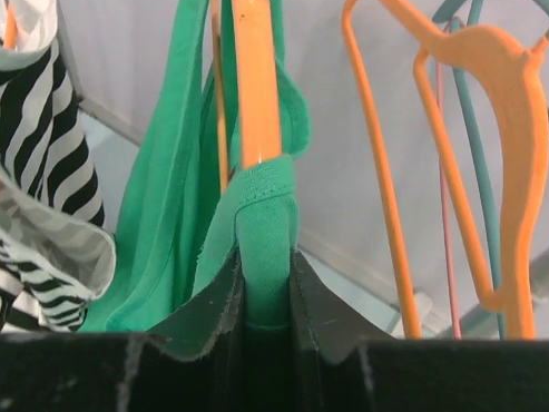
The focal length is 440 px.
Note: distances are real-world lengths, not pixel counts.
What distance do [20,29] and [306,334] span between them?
34.6 cm

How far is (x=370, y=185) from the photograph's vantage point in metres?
0.542

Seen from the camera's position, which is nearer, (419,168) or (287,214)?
(287,214)

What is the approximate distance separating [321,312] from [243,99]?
6.5cm

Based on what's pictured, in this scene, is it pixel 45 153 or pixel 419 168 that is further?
pixel 419 168

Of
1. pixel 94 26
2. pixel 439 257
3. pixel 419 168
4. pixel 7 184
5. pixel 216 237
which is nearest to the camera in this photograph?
pixel 216 237

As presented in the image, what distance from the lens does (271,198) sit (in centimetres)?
11.8

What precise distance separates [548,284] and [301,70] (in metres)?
0.336

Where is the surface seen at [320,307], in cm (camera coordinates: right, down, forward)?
(1.0, 2.2, 9.3)

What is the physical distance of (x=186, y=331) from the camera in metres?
0.080

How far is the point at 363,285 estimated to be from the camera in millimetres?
650

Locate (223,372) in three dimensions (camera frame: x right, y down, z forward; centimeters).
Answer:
(-0.8, 2.6, 6.8)

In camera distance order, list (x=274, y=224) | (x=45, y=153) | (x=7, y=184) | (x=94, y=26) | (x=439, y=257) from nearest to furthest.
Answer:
1. (x=274, y=224)
2. (x=7, y=184)
3. (x=45, y=153)
4. (x=439, y=257)
5. (x=94, y=26)

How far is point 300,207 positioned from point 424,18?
426 mm

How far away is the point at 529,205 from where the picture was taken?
0.531ft

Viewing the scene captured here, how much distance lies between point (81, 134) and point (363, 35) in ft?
0.938

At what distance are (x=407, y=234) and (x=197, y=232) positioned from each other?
1.336ft

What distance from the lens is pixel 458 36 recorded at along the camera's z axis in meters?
0.205

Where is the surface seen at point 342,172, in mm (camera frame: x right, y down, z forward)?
(86, -43, 552)

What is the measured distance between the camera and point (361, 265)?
653 millimetres

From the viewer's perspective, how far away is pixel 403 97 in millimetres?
435

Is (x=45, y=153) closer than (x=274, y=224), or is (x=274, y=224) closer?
(x=274, y=224)

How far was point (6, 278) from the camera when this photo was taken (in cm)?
53.0
